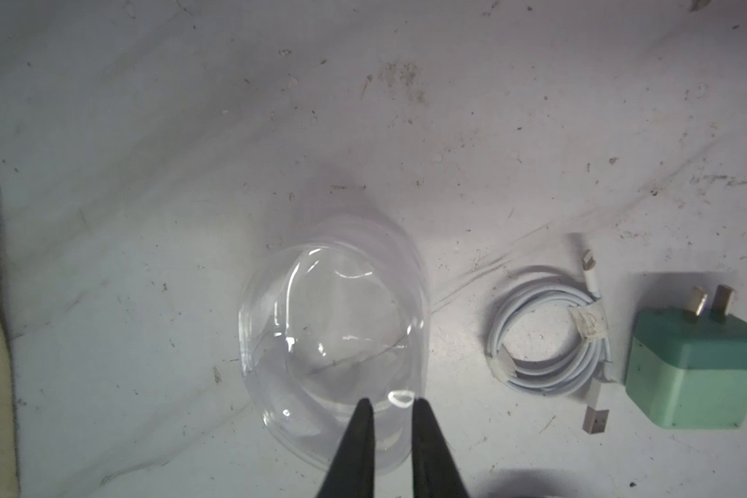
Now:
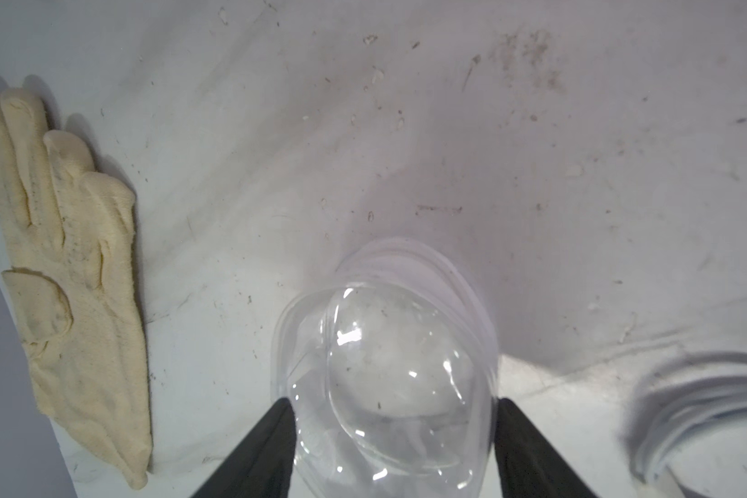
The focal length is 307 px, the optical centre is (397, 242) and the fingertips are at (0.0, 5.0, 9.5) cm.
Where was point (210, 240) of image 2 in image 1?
[113, 231]
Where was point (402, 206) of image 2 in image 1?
[319, 186]
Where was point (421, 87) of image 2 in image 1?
[329, 94]
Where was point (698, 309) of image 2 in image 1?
[510, 242]
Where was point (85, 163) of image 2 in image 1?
out of view
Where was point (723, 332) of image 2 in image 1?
[523, 254]
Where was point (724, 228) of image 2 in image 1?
[518, 192]
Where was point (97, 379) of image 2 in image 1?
out of view
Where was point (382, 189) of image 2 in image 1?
[300, 174]
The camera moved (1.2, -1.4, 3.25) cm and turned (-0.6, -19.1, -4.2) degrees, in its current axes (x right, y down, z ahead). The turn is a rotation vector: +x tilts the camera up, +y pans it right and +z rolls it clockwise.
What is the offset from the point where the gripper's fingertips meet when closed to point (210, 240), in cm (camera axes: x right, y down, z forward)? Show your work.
Same point in image 1: (113, 231)
Lens distortion: small
With the camera's turn undone = (113, 231) rotated by (0.6, 19.1, 4.2) degrees = (264, 217)
Parallax in x = 264 - 210 = 54 px
Pixels from centre = 264 - 397 = -133 px
Depth = (focal length * move right - pixels from centre * move ahead) / parallax = (307 * 1.2 - (-133) * 3.25) / 54 = (368.4 - (-432.25)) / 54 = 800.65 / 54 = 14.8 cm
Right of the camera = (x - centre x) * depth / focal length = (210 - 397) * 14.8 / 307 = -9.0 cm
Down from the camera = (y - centre y) * depth / focal length = (240 - 242) * 14.8 / 307 = -0.1 cm
From the fingertips = (right, down, depth) - fingertips = (-9.0, -0.1, 14.8) - (0.0, 5.0, 9.5) = (-9.0, -5.1, 5.3) cm
Would closing now pinch that exact spot? no
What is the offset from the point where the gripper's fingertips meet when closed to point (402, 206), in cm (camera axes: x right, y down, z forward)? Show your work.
Same point in image 1: (319, 186)
Lens distortion: small
With the camera's turn undone = (319, 186) rotated by (0.6, 19.1, 4.2) degrees = (427, 182)
Parallax in x = 427 - 402 = 25 px
Pixels from centre = 427 - 397 = 30 px
Depth = (focal length * move right - pixels from centre * move ahead) / parallax = (307 * 1.2 - 30 * 3.25) / 25 = (368.4 - 97.5) / 25 = 270.9 / 25 = 10.8 cm
Right of the camera = (x - centre x) * depth / focal length = (402 - 397) * 10.8 / 307 = 0.2 cm
Down from the camera = (y - centre y) * depth / focal length = (206 - 242) * 10.8 / 307 = -1.3 cm
From the fingertips = (right, down, depth) - fingertips = (0.2, -1.3, 10.8) - (0.0, 5.0, 9.5) = (0.2, -6.3, 1.3) cm
Would closing now pinch that exact spot? no
